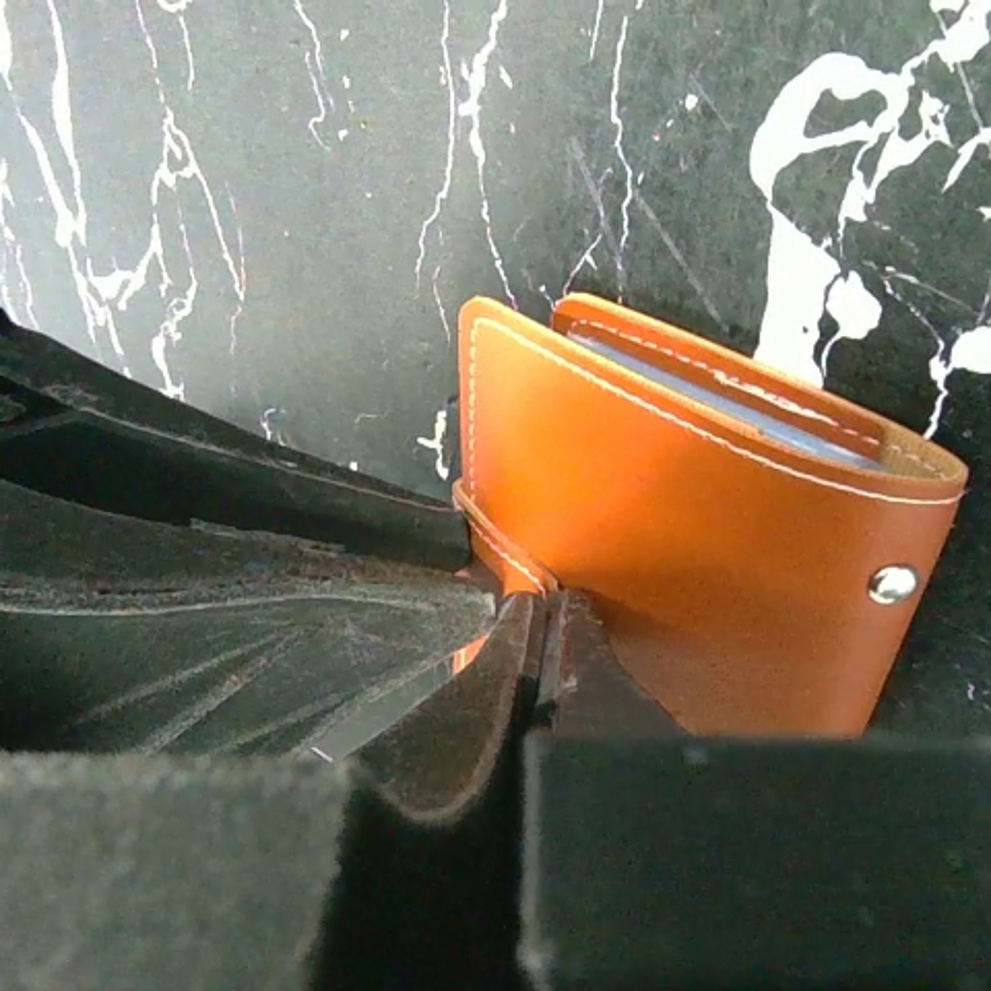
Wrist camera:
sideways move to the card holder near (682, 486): right 0.020 m
